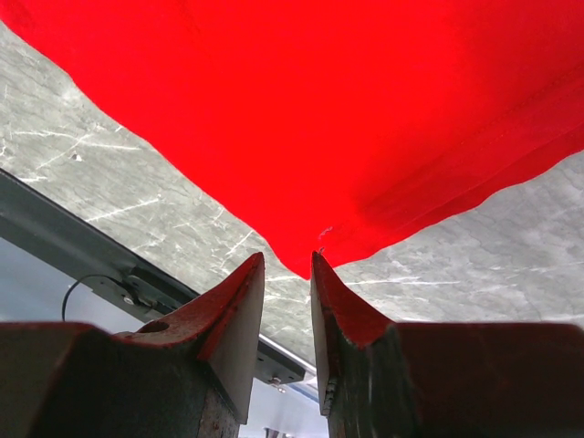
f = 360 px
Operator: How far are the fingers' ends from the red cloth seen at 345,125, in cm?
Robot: 6.3
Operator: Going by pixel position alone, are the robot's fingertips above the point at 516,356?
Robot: yes
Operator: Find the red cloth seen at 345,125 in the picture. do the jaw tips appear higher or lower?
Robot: lower
